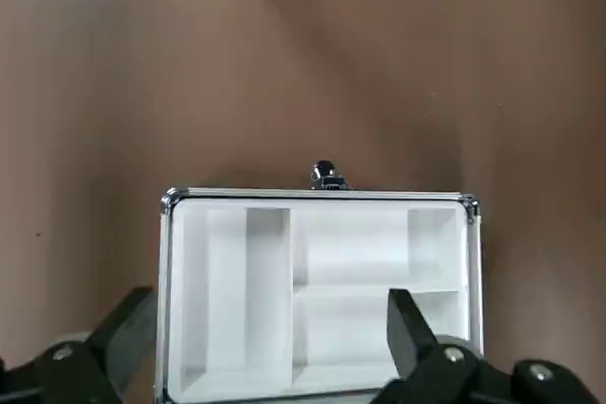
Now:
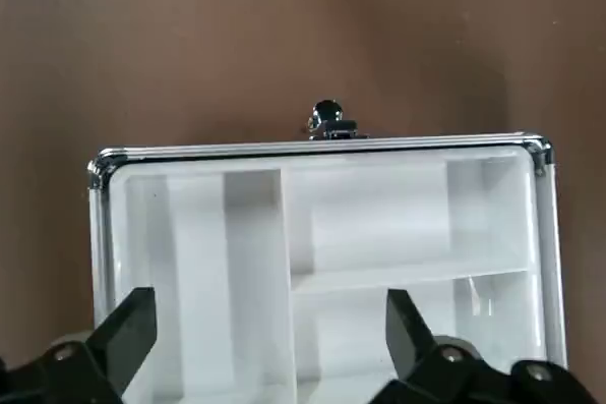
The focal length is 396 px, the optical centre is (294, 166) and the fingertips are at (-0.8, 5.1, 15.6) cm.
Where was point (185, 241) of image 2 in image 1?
[216, 255]
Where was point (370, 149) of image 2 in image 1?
[355, 198]
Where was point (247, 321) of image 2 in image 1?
[257, 317]
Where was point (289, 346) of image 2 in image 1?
[289, 338]
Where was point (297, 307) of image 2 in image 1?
[295, 309]
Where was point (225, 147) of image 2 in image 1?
[255, 190]
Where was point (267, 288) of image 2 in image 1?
[274, 293]
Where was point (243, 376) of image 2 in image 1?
[252, 359]
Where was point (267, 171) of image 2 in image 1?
[280, 209]
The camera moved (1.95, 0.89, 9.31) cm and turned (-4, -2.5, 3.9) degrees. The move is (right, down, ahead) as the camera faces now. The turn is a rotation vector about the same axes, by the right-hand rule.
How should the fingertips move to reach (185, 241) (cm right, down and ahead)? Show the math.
Same point in image 1: (216, 255)
Lens distortion: small
Corrected for the turn = (216, 255) rotated by (4, 2.5, -3.9) degrees = (240, 230)
Parallax in x = 240 - 185 = 55 px
Pixels from centre = 240 - 294 = -54 px
Depth = (focal length * move right - pixels from centre * move ahead) / parallax = (396 * 1.95 - (-54) * 9.31) / 55 = (772.2 - (-502.74)) / 55 = 1274.94 / 55 = 23.2 cm
Right of the camera = (x - centre x) * depth / focal length = (185 - 294) * 23.2 / 396 = -6.4 cm
Down from the camera = (y - centre y) * depth / focal length = (241 - 166) * 23.2 / 396 = 4.4 cm
From the fingertips = (right, down, depth) - fingertips = (-6.4, 4.4, 23.2) - (-0.8, 5.1, 15.6) = (-5.6, -0.7, 7.6) cm
Between the fingers? no
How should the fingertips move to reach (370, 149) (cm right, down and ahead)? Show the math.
Same point in image 1: (355, 198)
Lens distortion: small
Corrected for the turn = (355, 198) rotated by (4, 2.5, -3.9) degrees = (374, 166)
Parallax in y = 166 - 149 = 17 px
Pixels from centre = 166 - 166 = 0 px
Depth = (focal length * move down - pixels from centre * move ahead) / parallax = (396 * 0.89 - 0 * 9.31) / 17 = (352.44 - 0) / 17 = 352.44 / 17 = 20.7 cm
Right of the camera = (x - centre x) * depth / focal length = (370 - 294) * 20.7 / 396 = 4.0 cm
Down from the camera = (y - centre y) * depth / focal length = (149 - 166) * 20.7 / 396 = -0.9 cm
From the fingertips = (right, down, depth) - fingertips = (4.0, -0.9, 20.7) - (-0.8, 5.1, 15.6) = (4.8, -6.0, 5.1) cm
Between the fingers? no
